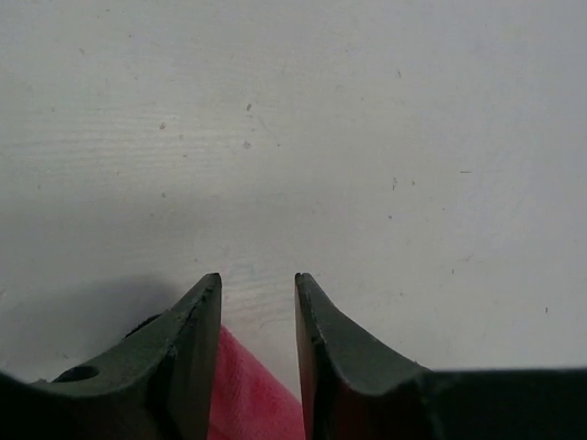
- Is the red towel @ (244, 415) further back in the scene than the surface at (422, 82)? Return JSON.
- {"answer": false}
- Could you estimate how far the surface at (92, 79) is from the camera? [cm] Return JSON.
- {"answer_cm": 17.9}
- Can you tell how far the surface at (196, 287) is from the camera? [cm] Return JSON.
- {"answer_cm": 13.0}
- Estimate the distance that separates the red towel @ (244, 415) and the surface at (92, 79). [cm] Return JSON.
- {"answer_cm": 15.7}
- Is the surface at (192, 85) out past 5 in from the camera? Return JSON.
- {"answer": true}
